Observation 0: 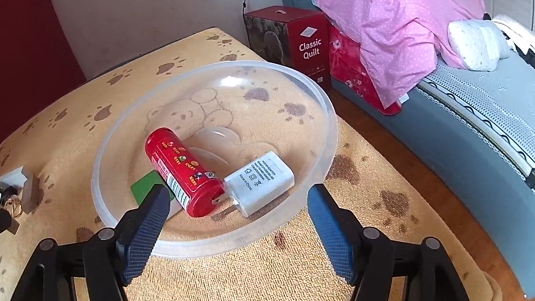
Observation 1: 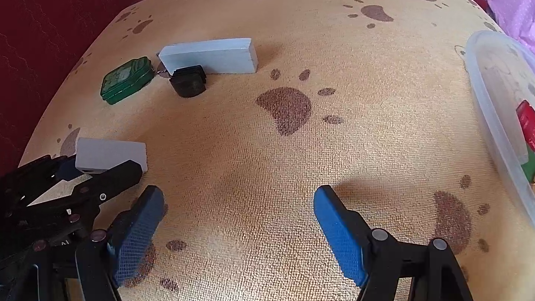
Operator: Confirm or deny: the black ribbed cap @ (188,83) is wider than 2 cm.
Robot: yes
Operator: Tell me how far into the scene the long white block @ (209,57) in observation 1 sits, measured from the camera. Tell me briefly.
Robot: Approximately 19.4 cm.
